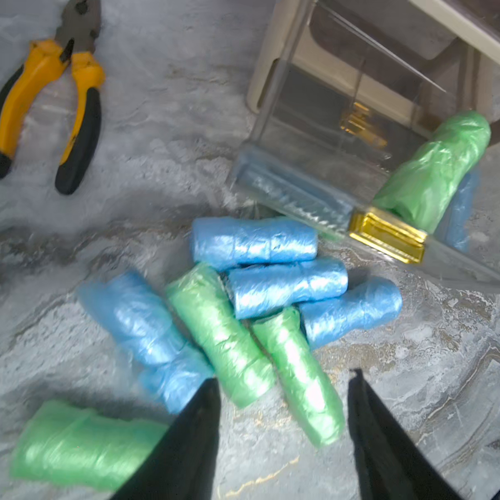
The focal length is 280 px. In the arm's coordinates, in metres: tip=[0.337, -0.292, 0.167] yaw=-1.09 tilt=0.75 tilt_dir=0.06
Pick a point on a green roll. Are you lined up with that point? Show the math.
Green roll: at (313, 398)
Spot straight below the gripper: (228, 343)
Offset right in the picture ≈ 0.066 m
Offset up in the picture ≈ -0.041 m
Picture right, in the arm's axes = (cos(yaw), sin(yaw)) = (cos(-1.09), sin(-1.09)) = (0.462, -0.887)
Picture up, in the arm's axes = (-sin(yaw), cos(yaw)) = (0.887, 0.462)
Move = offset right × picture right + offset up × picture up = 0.066 × (0.462, -0.887) + (-0.041) × (0.887, 0.462) = (-0.006, -0.077) m
Goal = tip + move = (0.337, -0.292) + (-0.006, -0.077) = (0.331, -0.369) m
Length of the move = √((-0.006)² + (-0.077)²) = 0.077 m
Lined up (within 0.02 m)? 0.077 ≥ 0.02, so no
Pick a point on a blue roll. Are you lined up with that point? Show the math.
Blue roll: at (263, 287)
Spot straight below the gripper: (228, 343)
Offset right in the picture ≈ 0.025 m
Offset up in the picture ≈ 0.039 m
Picture right, in the arm's axes = (cos(yaw), sin(yaw)) = (cos(-1.09), sin(-1.09)) = (0.462, -0.887)
Picture up, in the arm's axes = (-sin(yaw), cos(yaw)) = (0.887, 0.462)
Move = offset right × picture right + offset up × picture up = 0.025 × (0.462, -0.887) + 0.039 × (0.887, 0.462) = (0.046, -0.004) m
Goal = tip + move = (0.337, -0.292) + (0.046, -0.004) = (0.383, -0.296) m
Length of the move = √(0.046² + (-0.004)²) = 0.046 m
Lined up (within 0.02 m)? 0.046 ≥ 0.02, so no
